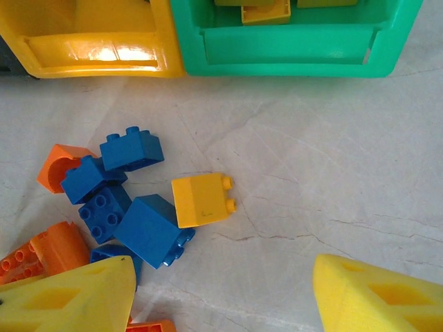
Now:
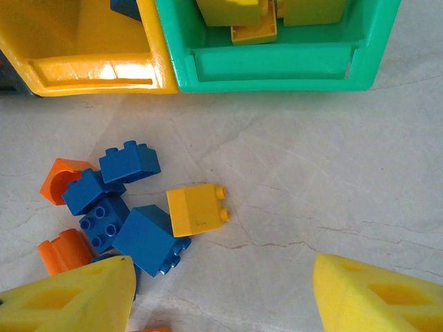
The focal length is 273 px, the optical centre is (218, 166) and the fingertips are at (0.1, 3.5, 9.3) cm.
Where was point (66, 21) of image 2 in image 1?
out of view
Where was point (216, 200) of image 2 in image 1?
[223, 190]
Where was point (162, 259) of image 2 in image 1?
[166, 250]
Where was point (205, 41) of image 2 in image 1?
[213, 22]
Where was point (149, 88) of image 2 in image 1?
[154, 71]
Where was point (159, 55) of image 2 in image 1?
[166, 35]
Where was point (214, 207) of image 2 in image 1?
[221, 198]
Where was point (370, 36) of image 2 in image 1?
[396, 16]
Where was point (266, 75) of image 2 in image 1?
[279, 58]
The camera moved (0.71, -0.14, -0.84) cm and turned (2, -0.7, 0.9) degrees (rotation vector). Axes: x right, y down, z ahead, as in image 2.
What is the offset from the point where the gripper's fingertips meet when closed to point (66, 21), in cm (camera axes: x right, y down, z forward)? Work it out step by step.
In image 1: out of view, so can't triangulate
Estimated depth ≈ 22.5 cm
Right of the camera ≈ -12.7 cm
Down from the camera ≈ -12.1 cm
From the fingertips = (right, down, depth) - fingertips = (-12.7, -12.1, 22.5) - (0.1, 3.5, 9.3) = (-12.8, -15.6, 13.2) cm
Between the fingers? no
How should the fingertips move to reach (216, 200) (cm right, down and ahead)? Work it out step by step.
In image 1: (223, 190)
Lens distortion: small
Corrected for the turn = (223, 190) rotated by (-2, 0.7, -0.9) degrees = (227, 200)
Shift in x = 227 - 216 = 11 px
Pixels from centre = 227 - 218 = 9 px
Depth = (focal length * move right - pixels from centre * move ahead) / shift = (273 * 0.71 - 9 * (-0.84)) / 11 = (193.83 - (-7.56)) / 11 = 201.39 / 11 = 18.3 cm
Right of the camera = (x - centre x) * depth / focal length = (216 - 218) * 18.3 / 273 = -0.1 cm
Down from the camera = (y - centre y) * depth / focal length = (200 - 166) * 18.3 / 273 = 2.3 cm
From the fingertips = (right, down, depth) - fingertips = (-0.1, 2.3, 18.3) - (0.1, 3.5, 9.3) = (-0.2, -1.2, 9.0) cm
Between the fingers? no
